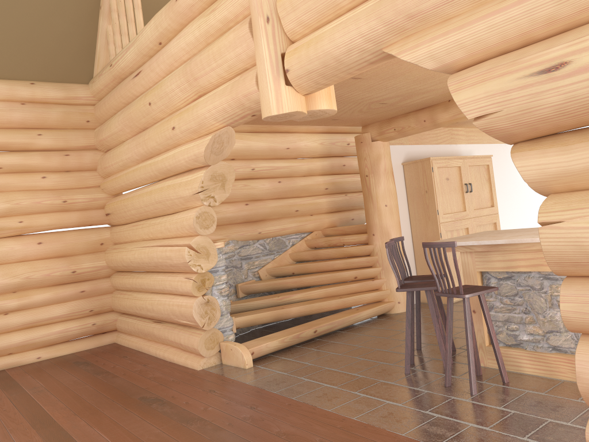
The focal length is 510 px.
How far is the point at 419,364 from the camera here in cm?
537

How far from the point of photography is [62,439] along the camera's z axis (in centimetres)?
450

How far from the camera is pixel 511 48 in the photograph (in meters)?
2.92

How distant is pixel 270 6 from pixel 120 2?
14.0ft

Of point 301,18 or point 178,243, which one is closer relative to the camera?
point 301,18

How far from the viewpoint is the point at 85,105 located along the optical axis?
8.63 metres

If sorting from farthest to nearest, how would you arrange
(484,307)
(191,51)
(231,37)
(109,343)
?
(109,343), (191,51), (231,37), (484,307)

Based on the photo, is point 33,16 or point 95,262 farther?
point 95,262

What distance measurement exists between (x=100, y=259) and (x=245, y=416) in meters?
5.03

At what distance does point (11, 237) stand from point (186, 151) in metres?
3.85

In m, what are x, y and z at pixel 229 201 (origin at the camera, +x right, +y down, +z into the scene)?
(-1.03, -0.31, 8.07)

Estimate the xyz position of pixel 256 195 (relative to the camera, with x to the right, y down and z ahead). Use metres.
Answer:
(-0.61, -0.41, 8.32)

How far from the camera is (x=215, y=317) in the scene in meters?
6.31

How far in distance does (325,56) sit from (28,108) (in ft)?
19.7

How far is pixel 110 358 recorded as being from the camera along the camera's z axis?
24.4ft

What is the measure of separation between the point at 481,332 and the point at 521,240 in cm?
109

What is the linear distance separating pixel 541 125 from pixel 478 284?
2.57 m

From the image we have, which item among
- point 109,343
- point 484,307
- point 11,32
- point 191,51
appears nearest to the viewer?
point 484,307

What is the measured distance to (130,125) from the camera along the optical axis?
7334 millimetres

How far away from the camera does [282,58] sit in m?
4.58

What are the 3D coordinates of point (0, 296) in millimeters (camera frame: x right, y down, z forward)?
(-4431, 1133, 7697)

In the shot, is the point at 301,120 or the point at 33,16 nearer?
the point at 301,120

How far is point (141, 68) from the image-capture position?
6.93 meters
